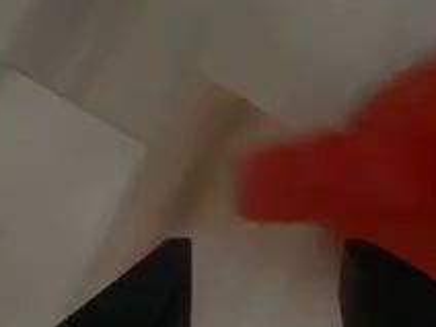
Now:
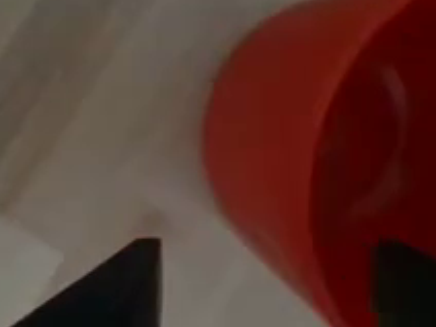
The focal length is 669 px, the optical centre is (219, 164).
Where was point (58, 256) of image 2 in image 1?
[140, 146]
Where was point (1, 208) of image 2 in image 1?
[75, 96]
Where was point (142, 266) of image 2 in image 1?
on the gripper
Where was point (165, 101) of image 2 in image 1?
out of view
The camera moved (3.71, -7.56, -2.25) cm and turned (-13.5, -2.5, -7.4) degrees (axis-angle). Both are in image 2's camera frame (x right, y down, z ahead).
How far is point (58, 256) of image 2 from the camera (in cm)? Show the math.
Match in image 1: (140, 146)
Lens distortion: small
Without the rotation = (140, 146) rotated by (13.5, 2.5, 7.4) degrees = (181, -24)
Shift in y = -24 − 256 = -280 px
Pixels from centre = -24 − 164 = -188 px
Depth = (focal length × move down − pixels from centre × move ahead) ÷ shift = (669 × (-7.56) − (-188) × (-2.25)) ÷ (-280) = (-5057.64 − 423) ÷ (-280) = -5480.64 ÷ (-280) = 19.6 cm
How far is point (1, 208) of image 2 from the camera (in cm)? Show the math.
Match in image 1: (75, 96)
Lens distortion: small
Without the rotation = (75, 96) rotated by (13.5, 2.5, 7.4) degrees = (119, -86)
Shift in y = -86 − 208 = -294 px
Pixels from centre = -86 − 164 = -250 px
Depth = (focal length × move down − pixels from centre × move ahead) ÷ shift = (669 × (-7.56) − (-250) × (-2.25)) ÷ (-294) = (-5057.64 − 562.5) ÷ (-294) = -5620.14 ÷ (-294) = 19.1 cm
